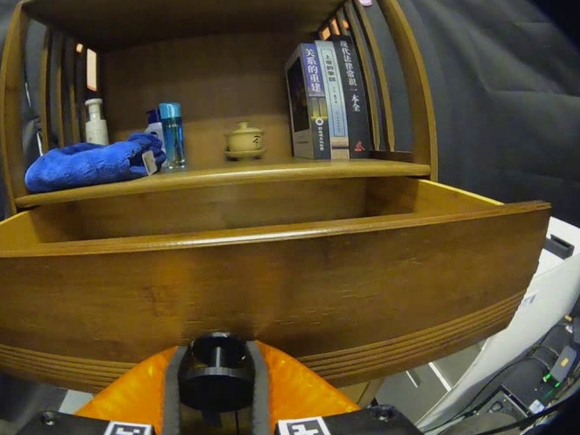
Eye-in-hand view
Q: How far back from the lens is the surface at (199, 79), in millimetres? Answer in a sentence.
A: The surface at (199, 79) has a depth from the camera of 592 mm.
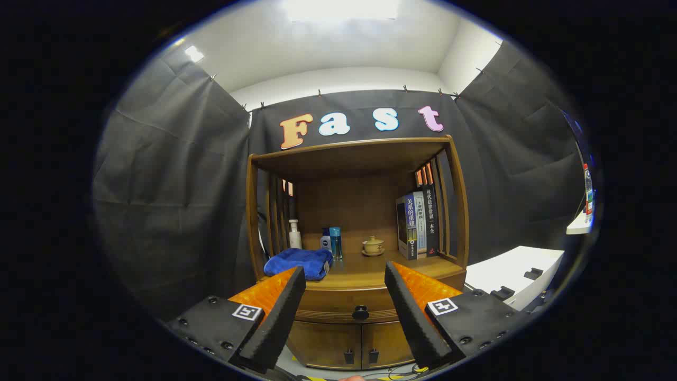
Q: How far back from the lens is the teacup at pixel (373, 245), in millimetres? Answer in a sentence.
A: The teacup at pixel (373, 245) has a depth from the camera of 632 mm.
